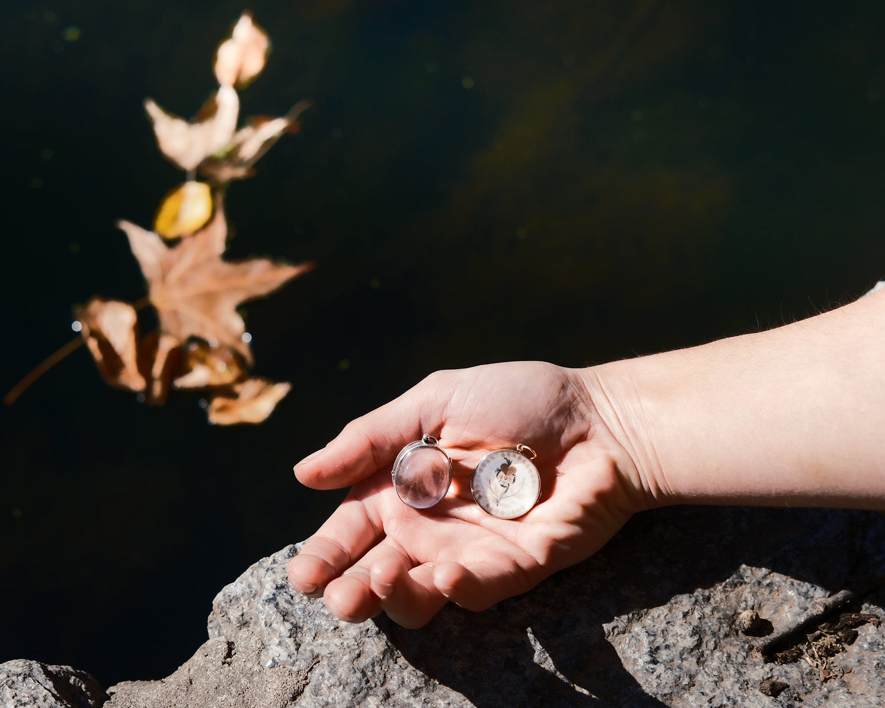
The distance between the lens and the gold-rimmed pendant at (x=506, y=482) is 0.377 m.
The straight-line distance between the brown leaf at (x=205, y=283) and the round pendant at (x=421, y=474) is 0.181 m.
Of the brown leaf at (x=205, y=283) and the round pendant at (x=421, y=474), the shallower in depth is the round pendant.
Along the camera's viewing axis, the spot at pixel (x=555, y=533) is 0.360 m out.
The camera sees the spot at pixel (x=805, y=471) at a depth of 0.357 m.
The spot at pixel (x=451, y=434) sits 0.392 m from the camera.
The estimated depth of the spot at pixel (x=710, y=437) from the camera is 0.373 m.
